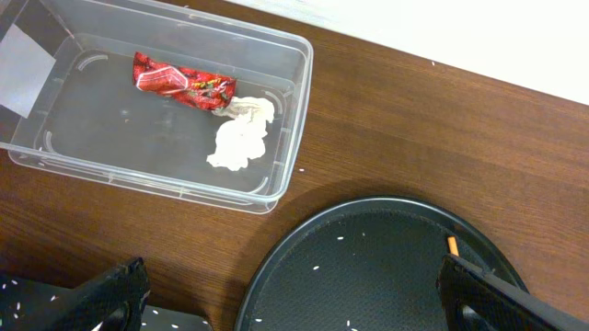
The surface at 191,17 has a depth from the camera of 13.3 in.
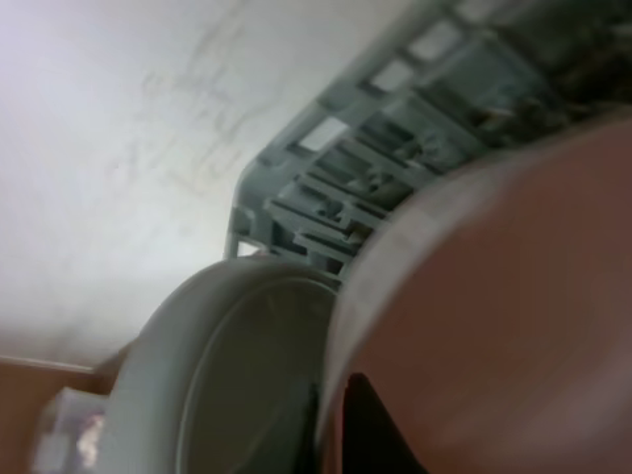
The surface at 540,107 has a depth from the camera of 10.5 in.
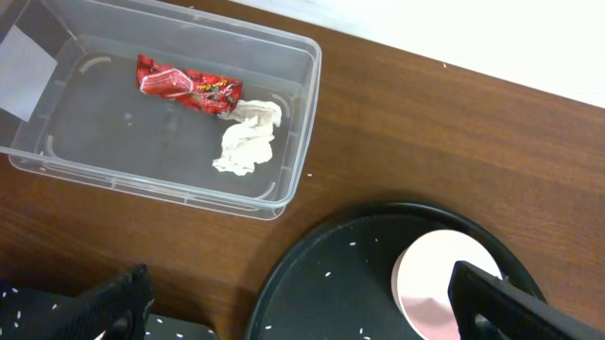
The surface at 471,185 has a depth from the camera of 16.5 in.
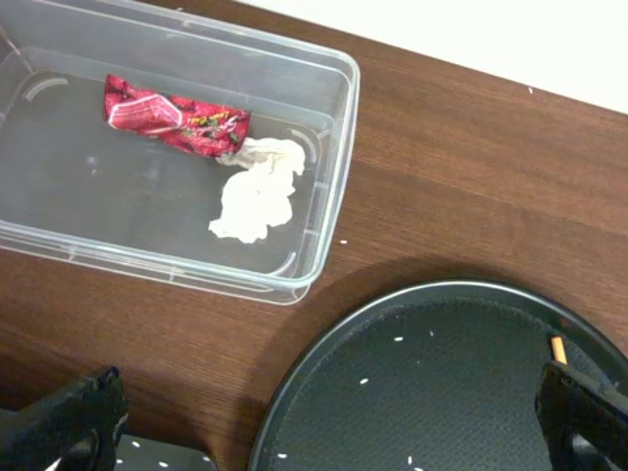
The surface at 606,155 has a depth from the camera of 17.5 in.
